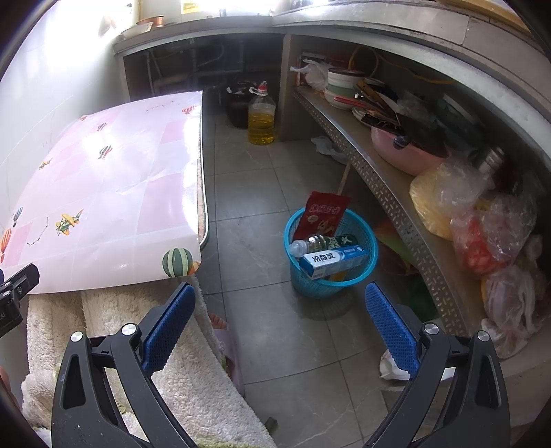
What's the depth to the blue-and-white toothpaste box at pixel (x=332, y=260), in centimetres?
roughly 46 cm

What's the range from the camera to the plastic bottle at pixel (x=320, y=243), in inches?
roughly 20 in

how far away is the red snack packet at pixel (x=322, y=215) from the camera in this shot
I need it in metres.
roughly 0.56 m

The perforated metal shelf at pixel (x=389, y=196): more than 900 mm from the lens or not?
no

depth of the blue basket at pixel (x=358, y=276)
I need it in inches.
roughly 20 in

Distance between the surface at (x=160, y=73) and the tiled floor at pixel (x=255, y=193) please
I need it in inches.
roughly 56 in

